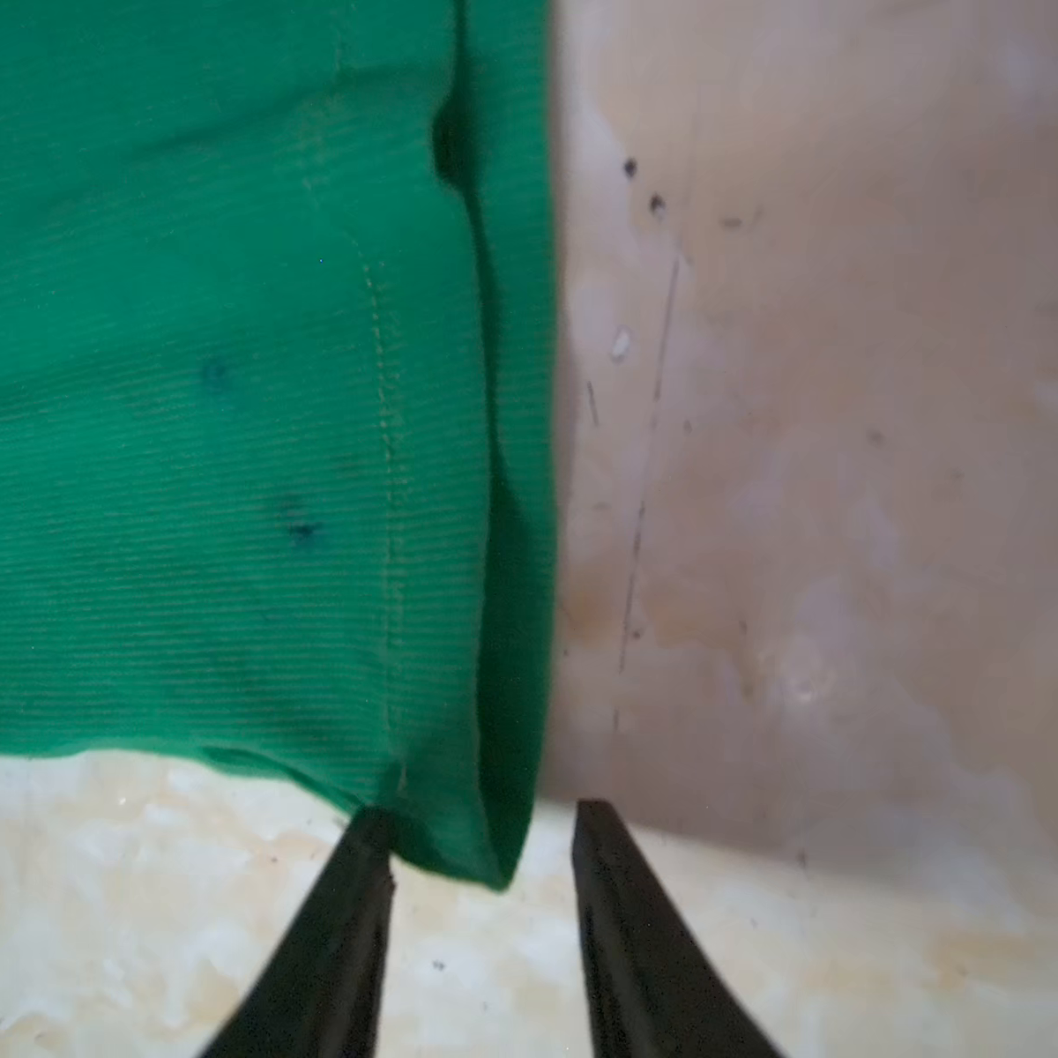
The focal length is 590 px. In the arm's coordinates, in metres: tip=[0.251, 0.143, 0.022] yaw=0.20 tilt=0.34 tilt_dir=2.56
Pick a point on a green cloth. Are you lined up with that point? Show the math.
Green cloth: at (92, 288)
Going straight down, the gripper lands at: (480, 836)
Error right in the image: about -0.057 m
Error up in the image: about 0.082 m
Image right, in the arm's axes = (cos(yaw), sin(yaw)) = (cos(0.20), sin(0.20)) = (0.980, 0.199)
Image up, in the arm's axes = (-sin(yaw), cos(yaw)) = (-0.199, 0.980)
Move = error right * image right + error up * image up = -0.057 * (0.980, 0.199) + 0.082 * (-0.199, 0.980) = (-0.072, 0.069) m
Target = tip + move = (0.251, 0.143) + (-0.072, 0.069) = (0.179, 0.212) m
Length of the move = sqrt((-0.072)^2 + 0.069^2) = 0.100 m
Lined up (within 0.02 m)? 0.100 >= 0.02, so no
